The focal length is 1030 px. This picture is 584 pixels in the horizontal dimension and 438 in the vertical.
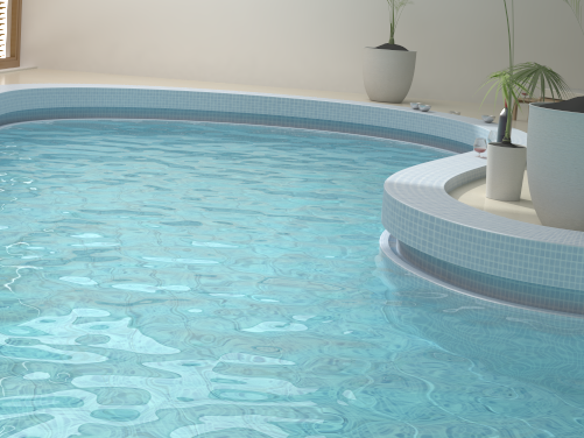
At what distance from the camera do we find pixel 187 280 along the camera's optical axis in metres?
4.95

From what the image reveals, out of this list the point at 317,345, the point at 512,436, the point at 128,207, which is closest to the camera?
the point at 512,436

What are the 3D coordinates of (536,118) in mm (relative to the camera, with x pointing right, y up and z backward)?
(1242, 509, -5148)

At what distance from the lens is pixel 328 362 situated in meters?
3.91

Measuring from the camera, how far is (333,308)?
4.62m

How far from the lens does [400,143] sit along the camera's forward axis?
10632mm

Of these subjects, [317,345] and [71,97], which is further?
[71,97]

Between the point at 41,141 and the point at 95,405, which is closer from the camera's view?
the point at 95,405

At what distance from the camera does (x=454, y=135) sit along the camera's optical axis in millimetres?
10130

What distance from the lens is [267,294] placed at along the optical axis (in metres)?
4.79

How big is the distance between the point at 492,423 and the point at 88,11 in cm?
1132

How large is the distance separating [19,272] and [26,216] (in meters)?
1.25

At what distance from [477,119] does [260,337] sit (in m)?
6.59

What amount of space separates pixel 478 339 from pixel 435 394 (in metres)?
0.70

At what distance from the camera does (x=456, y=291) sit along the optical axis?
4.99 meters

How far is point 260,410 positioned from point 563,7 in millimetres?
10857

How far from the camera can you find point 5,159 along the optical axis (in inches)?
317

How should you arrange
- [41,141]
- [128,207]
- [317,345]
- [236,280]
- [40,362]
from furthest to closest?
[41,141] > [128,207] > [236,280] > [317,345] > [40,362]

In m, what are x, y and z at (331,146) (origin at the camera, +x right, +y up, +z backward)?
(0.39, 0.71, -10.08)

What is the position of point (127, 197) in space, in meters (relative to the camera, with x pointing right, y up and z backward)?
(-1.06, 0.15, -6.85)

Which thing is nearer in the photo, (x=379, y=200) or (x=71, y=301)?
(x=71, y=301)

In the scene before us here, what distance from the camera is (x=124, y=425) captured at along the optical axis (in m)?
3.27

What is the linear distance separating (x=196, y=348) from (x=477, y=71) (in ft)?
33.0
